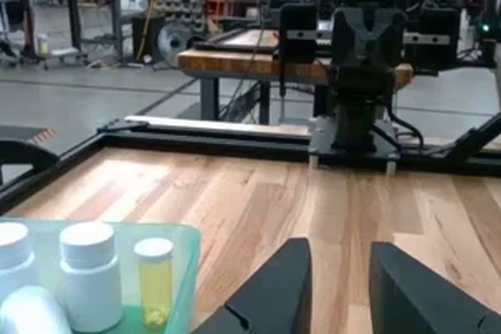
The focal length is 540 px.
Q1. If someone slid the white cap seen at (0, 243) over to the pill bottle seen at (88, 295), would it travel up or down in the frame?
A1. down

Q2. Versus the pill bottle, is the white cap seen at (0, 243) further right or further left in the image?
A2. left

Q3. Does the pill bottle come in wider than 10 cm?
A3. no

